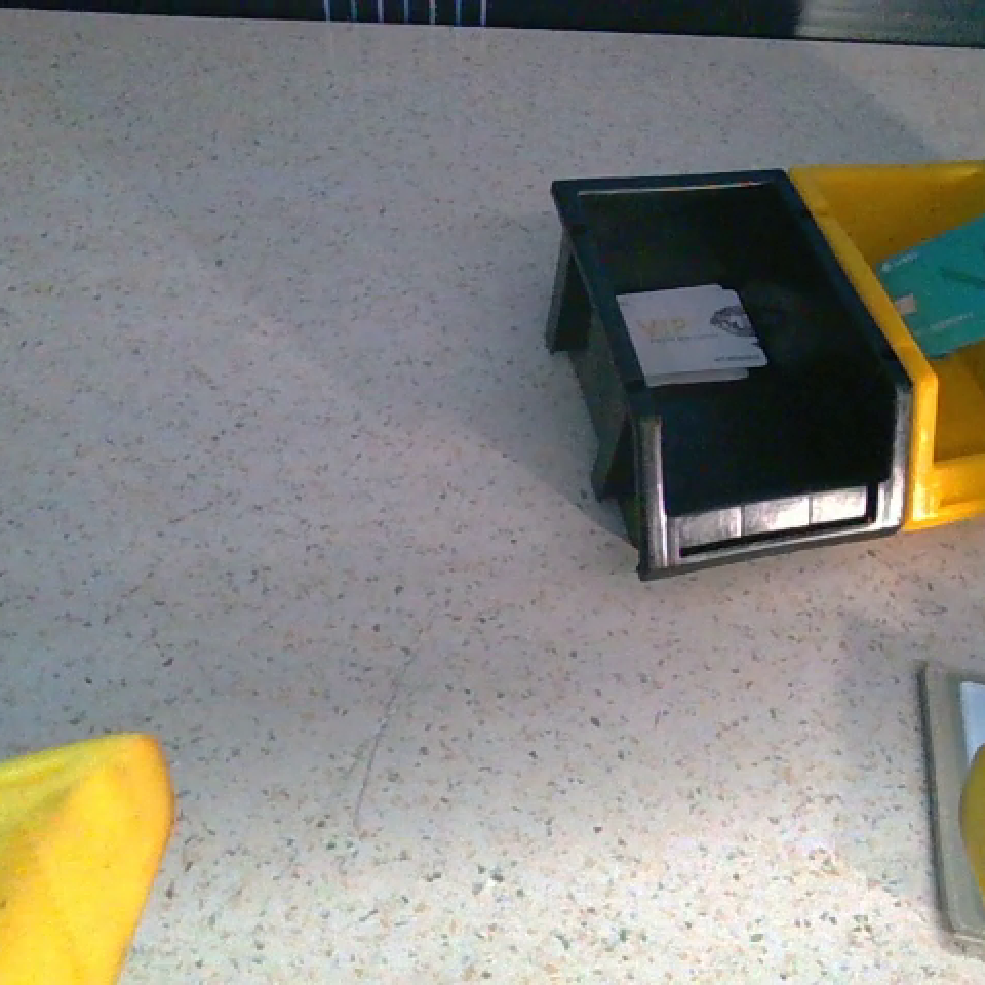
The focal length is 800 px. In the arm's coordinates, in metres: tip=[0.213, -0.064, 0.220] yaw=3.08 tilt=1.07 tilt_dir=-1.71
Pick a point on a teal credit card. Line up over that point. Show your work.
Teal credit card: at (969, 286)
Going straight down, the gripper lands at: (475, 938)
Offset right in the image ≈ 0.209 m
Offset up in the image ≈ 0.267 m
Image right, in the arm's axes = (cos(yaw), sin(yaw)) = (cos(3.08), sin(3.08)) = (-0.998, 0.062)
Image up, in the arm's axes = (-sin(yaw), cos(yaw)) = (-0.062, -0.998)
Move = offset right * image right + offset up * image up = 0.209 * (-0.998, 0.062) + 0.267 * (-0.062, -0.998) = (-0.225, -0.254) m
Target = tip + move = (0.213, -0.064) + (-0.225, -0.254) = (-0.012, -0.318) m
Length of the move = sqrt((-0.225)^2 + (-0.254)^2) = 0.339 m
Lined up already (within 0.02 m)? 0.339 >= 0.02, so no
